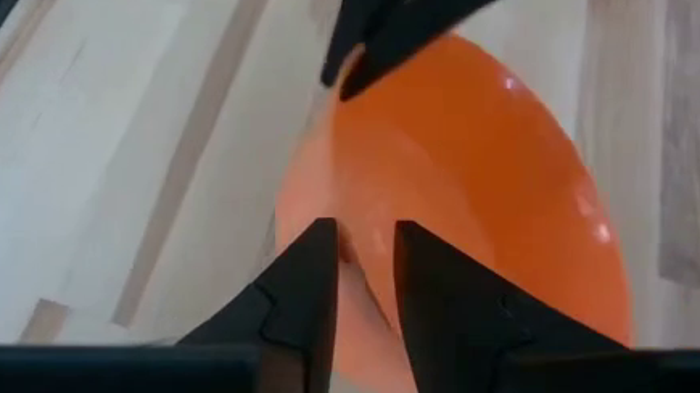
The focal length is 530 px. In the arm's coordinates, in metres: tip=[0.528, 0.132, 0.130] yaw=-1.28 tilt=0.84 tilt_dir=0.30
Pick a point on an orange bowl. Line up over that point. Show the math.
Orange bowl: pixel (444, 152)
Going straight down, the gripper lands at: (344, 337)
Error right in the picture ≈ 0.033 m
Error up in the picture ≈ 0.050 m
Picture right, in the arm's axes = (cos(yaw), sin(yaw)) = (cos(-1.28), sin(-1.28)) = (0.287, -0.958)
Picture up, in the arm's axes = (-sin(yaw), cos(yaw)) = (0.958, 0.287)
Move = error right × picture right + error up × picture up = 0.033 × (0.287, -0.958) + 0.050 × (0.958, 0.287) = (0.057, -0.017) m
Goal = tip + move = (0.528, 0.132) + (0.057, -0.017) = (0.585, 0.115) m
Length of the move = √(0.057² + (-0.017)²) = 0.059 m
Lined up before the move (within 0.02 m)? 0.059 ≥ 0.02, so no
